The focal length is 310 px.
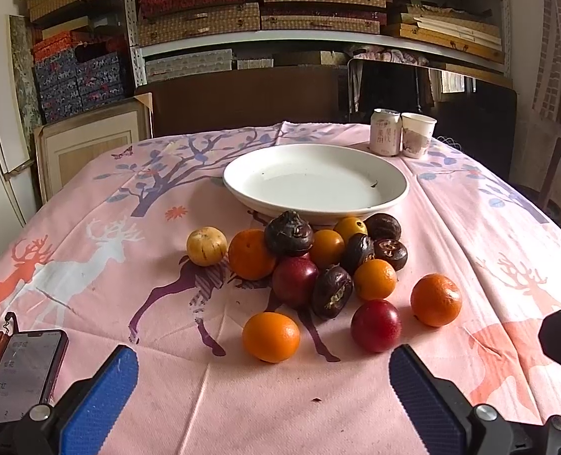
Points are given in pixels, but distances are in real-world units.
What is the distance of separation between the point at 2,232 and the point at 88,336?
1.315m

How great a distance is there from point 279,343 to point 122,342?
135 millimetres

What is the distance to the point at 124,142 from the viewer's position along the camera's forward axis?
120.7 cm

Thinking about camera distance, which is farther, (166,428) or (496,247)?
(496,247)

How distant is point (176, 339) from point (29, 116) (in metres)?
1.633

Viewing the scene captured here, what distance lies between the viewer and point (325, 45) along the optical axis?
128.1cm

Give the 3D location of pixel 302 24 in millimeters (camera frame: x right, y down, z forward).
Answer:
(105, -889, 1121)

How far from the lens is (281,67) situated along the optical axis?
1209mm

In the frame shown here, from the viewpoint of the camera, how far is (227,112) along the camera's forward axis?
1.268 metres

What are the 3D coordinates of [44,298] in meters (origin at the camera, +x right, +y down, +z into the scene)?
(-0.254, 0.069, 0.253)

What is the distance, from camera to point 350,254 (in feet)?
0.875

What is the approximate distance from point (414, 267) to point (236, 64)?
1.276 meters

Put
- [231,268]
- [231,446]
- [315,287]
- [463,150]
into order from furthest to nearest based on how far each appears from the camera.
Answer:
[463,150] → [231,268] → [315,287] → [231,446]

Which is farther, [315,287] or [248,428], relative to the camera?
[315,287]

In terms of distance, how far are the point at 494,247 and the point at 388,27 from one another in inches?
51.73

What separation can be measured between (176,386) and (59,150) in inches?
57.89

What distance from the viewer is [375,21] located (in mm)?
1121

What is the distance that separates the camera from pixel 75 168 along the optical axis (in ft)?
3.934

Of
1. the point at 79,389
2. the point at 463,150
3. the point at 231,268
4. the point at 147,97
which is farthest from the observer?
the point at 463,150

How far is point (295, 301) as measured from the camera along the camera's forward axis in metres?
0.241

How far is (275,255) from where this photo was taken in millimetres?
264

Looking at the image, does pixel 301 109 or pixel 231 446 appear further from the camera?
pixel 301 109

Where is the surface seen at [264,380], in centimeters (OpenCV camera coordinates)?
(-1.0, 10.4, 19.1)
